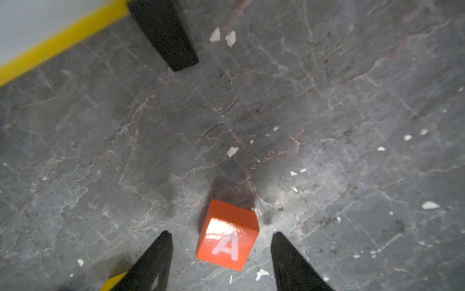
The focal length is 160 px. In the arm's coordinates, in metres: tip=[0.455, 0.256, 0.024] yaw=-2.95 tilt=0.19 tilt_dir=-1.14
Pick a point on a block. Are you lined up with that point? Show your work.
Block: pixel (227, 237)
Where the gripper would land: (225, 238)
Offset right in the picture ≈ 0.002 m
Offset up in the picture ≈ 0.004 m
Picture right, in the arm's axes = (cos(yaw), sin(yaw)) = (cos(-2.95), sin(-2.95)) = (-0.982, -0.190)
Picture up, in the arm's axes = (-sin(yaw), cos(yaw)) = (0.190, -0.982)
Move = offset right * picture right + offset up * picture up = 0.002 * (-0.982, -0.190) + 0.004 * (0.190, -0.982) = (-0.001, -0.004) m
Target = tip + move = (0.455, 0.256) + (-0.001, -0.004) = (0.454, 0.252) m
Distance to move = sqrt((-0.001)^2 + (-0.004)^2) = 0.004 m
Lined up (within 0.02 m)? 0.004 < 0.02, so yes
